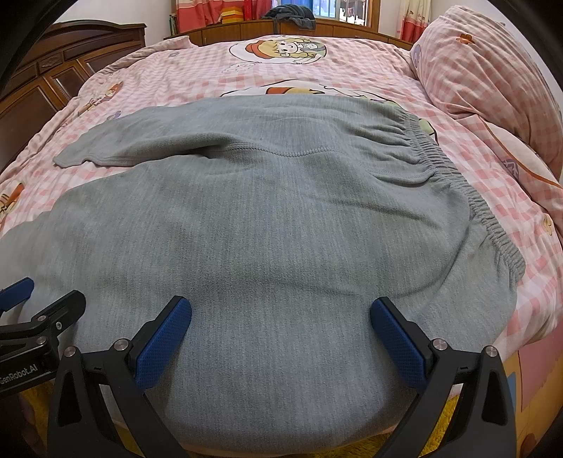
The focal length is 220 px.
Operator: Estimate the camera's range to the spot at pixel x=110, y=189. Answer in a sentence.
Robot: Seen from the camera, the spot at pixel x=110, y=189 lies at a depth of 5.6 in.
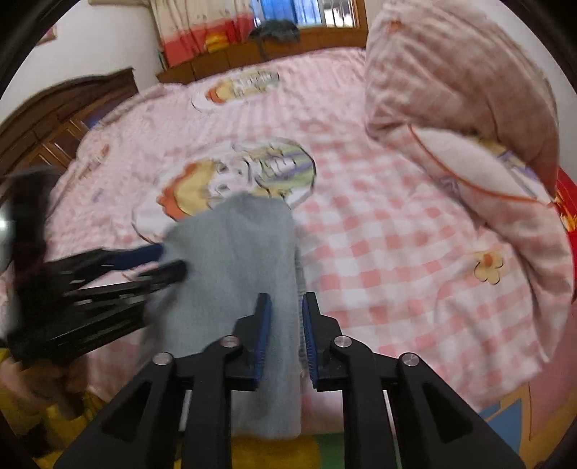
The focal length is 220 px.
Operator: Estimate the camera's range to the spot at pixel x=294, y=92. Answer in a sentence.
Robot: Seen from the camera, the spot at pixel x=294, y=92 lies at a depth of 22.8 in.
